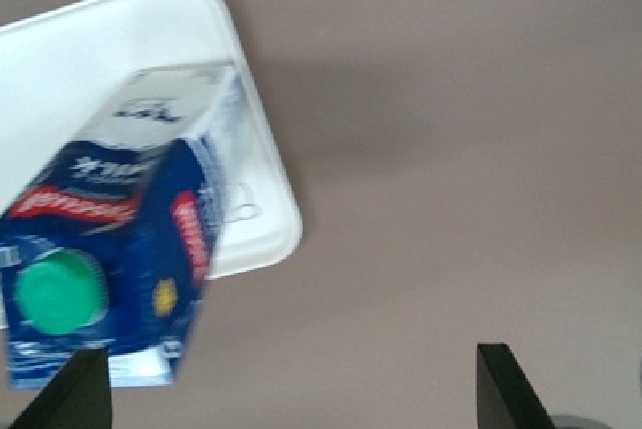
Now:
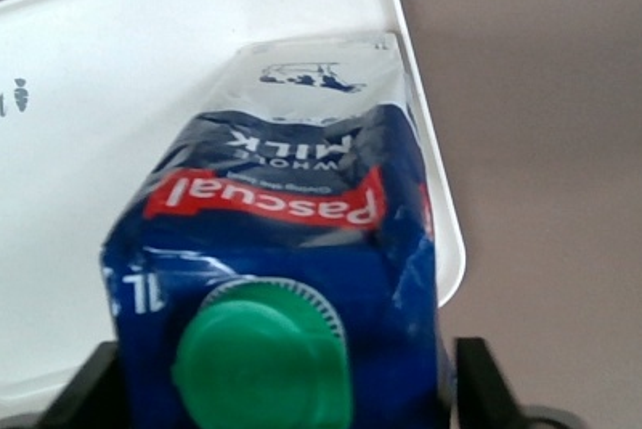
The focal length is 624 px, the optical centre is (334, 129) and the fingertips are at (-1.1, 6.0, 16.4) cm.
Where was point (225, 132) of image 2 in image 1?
[73, 159]
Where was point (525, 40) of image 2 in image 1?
[335, 68]
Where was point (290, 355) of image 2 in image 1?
[72, 287]
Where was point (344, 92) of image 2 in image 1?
[167, 123]
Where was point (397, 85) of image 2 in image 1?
[201, 119]
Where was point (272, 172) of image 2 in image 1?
[93, 186]
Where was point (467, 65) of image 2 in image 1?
[293, 85]
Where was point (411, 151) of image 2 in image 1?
[181, 171]
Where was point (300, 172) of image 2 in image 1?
[111, 186]
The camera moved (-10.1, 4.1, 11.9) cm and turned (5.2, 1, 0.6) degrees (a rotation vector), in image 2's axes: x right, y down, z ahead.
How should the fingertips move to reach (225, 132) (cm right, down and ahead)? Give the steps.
Match in image 1: (73, 159)
Lens distortion: small
With the camera's turn undone = (73, 159) rotated by (-5.2, -1, -0.6) degrees = (58, 219)
Parallax in x = 58 - 225 = -167 px
Pixels from centre = 58 - 334 = -276 px
Depth = (focal length * move right - pixels from centre * move ahead) / parallax = (624 * (-10.1) - (-276) * 11.9) / (-167) = (-6302.4 - (-3284.4)) / (-167) = -3018 / (-167) = 18.1 cm
Right of the camera = (x - centre x) * depth / focal length = (225 - 334) * 18.1 / 624 = -3.2 cm
Down from the camera = (y - centre y) * depth / focal length = (132 - 129) * 18.1 / 624 = 0.1 cm
Offset = (right, down, depth) - fingertips = (-3.2, 0.1, 18.1) - (-1.1, 6.0, 16.4) = (-2.1, -5.9, 1.7) cm
Between the fingers? no
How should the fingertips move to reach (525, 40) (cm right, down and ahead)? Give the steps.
Match in image 1: (335, 68)
Lens distortion: small
With the camera's turn undone = (335, 68) rotated by (-5.2, -1, -0.6) degrees = (324, 125)
Parallax in x = 324 - 525 = -201 px
Pixels from centre = 324 - 334 = -10 px
Depth = (focal length * move right - pixels from centre * move ahead) / parallax = (624 * (-10.1) - (-10) * 11.9) / (-201) = (-6302.4 - (-119)) / (-201) = -6183.4 / (-201) = 30.8 cm
Right of the camera = (x - centre x) * depth / focal length = (525 - 334) * 30.8 / 624 = 9.4 cm
Down from the camera = (y - centre y) * depth / focal length = (40 - 129) * 30.8 / 624 = -4.4 cm
Offset = (right, down, depth) - fingertips = (9.4, -4.4, 30.8) - (-1.1, 6.0, 16.4) = (10.5, -10.4, 14.4) cm
Between the fingers? no
